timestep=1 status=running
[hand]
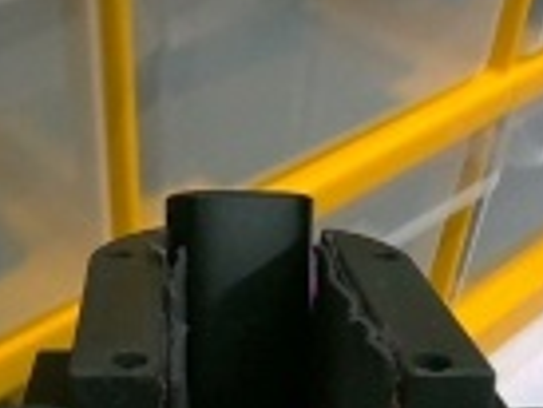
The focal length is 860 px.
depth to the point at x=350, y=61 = 8 inches.
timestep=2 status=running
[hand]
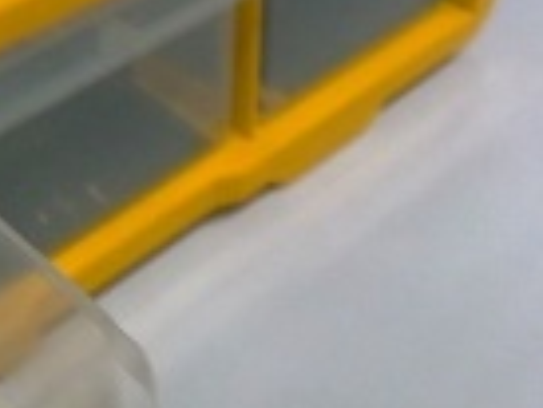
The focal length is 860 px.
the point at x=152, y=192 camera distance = 11 inches.
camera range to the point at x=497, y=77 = 15 inches.
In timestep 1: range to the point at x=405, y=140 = 9 inches.
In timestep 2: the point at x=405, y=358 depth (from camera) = 11 inches.
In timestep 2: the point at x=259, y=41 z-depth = 11 inches.
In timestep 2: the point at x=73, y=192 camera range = 10 inches.
